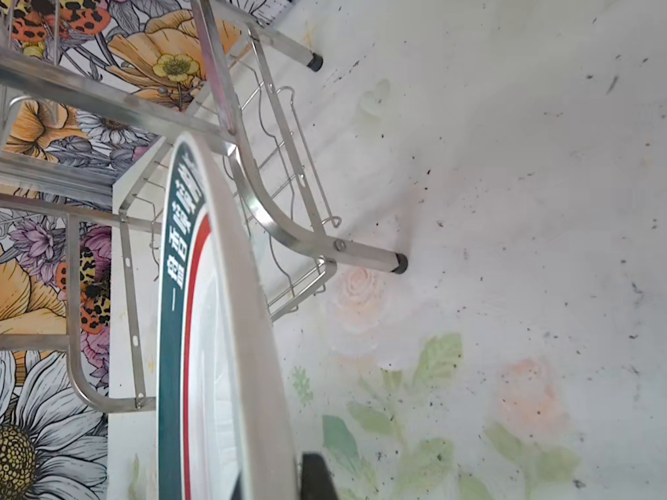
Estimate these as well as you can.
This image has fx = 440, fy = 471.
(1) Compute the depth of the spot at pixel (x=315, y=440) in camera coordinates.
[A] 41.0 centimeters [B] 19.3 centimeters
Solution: A
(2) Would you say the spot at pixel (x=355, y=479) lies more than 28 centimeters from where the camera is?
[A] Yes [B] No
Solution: A
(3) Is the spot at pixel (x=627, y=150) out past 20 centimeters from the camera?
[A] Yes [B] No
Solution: A
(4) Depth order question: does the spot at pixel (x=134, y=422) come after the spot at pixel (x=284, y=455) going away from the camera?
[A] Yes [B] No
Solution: A
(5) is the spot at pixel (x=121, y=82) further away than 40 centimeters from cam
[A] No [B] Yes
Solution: B
